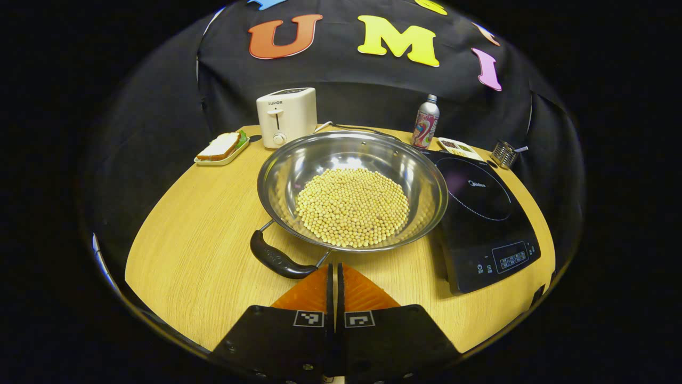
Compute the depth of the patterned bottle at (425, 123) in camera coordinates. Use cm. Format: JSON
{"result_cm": 37.8}
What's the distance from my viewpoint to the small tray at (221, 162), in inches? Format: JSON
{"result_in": 13.2}
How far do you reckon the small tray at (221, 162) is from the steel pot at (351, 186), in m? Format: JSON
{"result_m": 0.321}
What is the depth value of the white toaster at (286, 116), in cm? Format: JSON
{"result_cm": 33.2}
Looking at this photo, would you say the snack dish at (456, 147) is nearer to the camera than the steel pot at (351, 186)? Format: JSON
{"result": false}
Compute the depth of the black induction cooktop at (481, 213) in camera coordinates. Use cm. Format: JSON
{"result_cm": 19.9}
